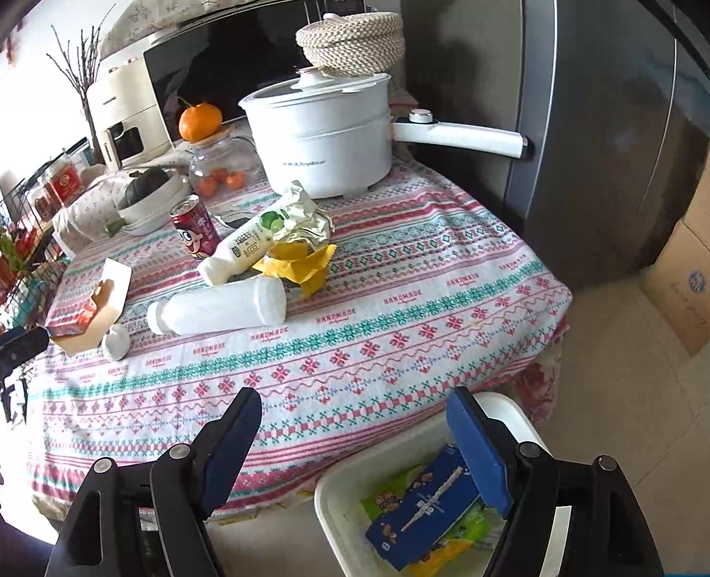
Q: If I'm looking through this camera, how far away is the spot at pixel [606, 308]?
A: 61.2 centimeters
Q: depth from camera for the spot at pixel [184, 328]
A: 27.8 centimeters
Q: How do the spot at pixel [220, 215] and the spot at pixel [150, 141] compare, which is closer to the camera?
A: The spot at pixel [220, 215]
Q: Give me the range from the camera to the spot at pixel [347, 301].
A: 30.9 centimeters
Q: Estimate the true distance between the spot at pixel [150, 141] and the spot at pixel [269, 472].
A: 77.1 centimeters
Q: Is the spot at pixel [269, 472] or is the spot at pixel [464, 167] the farther one from the camera?
A: The spot at pixel [464, 167]
